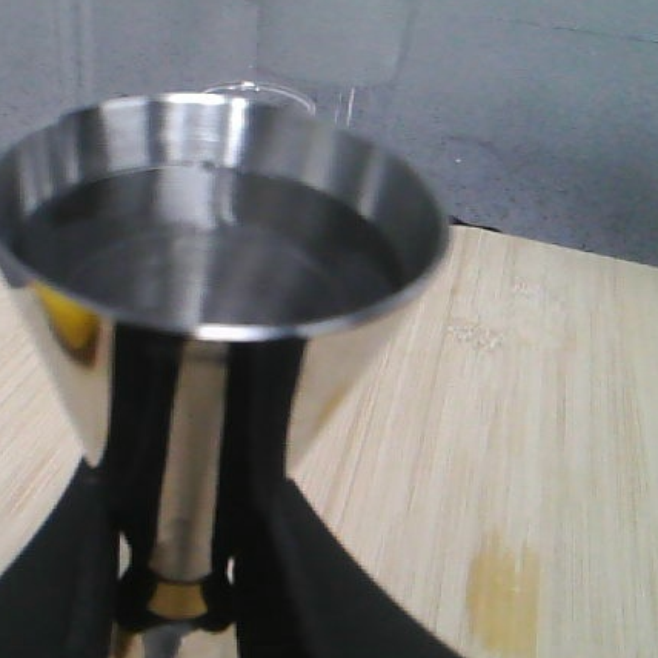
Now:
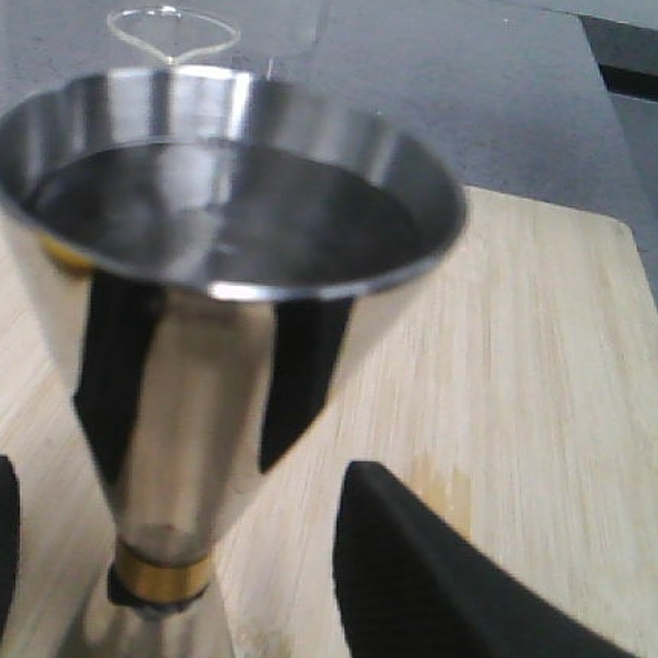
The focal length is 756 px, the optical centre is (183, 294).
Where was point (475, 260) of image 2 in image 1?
[552, 324]
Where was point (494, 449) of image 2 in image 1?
[565, 525]
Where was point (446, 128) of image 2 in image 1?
[527, 176]
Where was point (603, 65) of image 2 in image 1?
out of view
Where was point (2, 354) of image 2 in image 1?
hidden
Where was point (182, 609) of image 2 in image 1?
moved
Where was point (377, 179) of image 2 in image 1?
moved
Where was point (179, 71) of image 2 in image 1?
moved
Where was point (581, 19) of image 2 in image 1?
out of view
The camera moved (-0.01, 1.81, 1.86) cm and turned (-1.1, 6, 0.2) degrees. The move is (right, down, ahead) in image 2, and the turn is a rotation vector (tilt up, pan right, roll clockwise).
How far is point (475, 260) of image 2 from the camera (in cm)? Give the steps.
Match in image 1: (552, 324)
Lens distortion: small
Corrected for the turn = (552, 324) rotated by (1.1, -6, -0.2) degrees = (458, 307)
Parallax in y = 307 - 260 = 47 px
Pixels from centre = 307 - 294 = 13 px
Depth = (focal length * move down - pixels from centre * move ahead) / parallax = (756 * 1.81 - 13 * 1.86) / 47 = (1368.36 - 24.18) / 47 = 1344.18 / 47 = 28.6 cm
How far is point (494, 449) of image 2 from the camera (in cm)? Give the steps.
Match in image 1: (565, 525)
Lens distortion: small
Corrected for the turn = (565, 525) rotated by (1.1, -6, -0.2) degrees = (469, 498)
Parallax in y = 498 - 449 = 49 px
Pixels from centre = 498 - 294 = 204 px
Depth = (focal length * move down - pixels from centre * move ahead) / parallax = (756 * 1.81 - 204 * 1.86) / 49 = (1368.36 - 379.44) / 49 = 988.92 / 49 = 20.2 cm
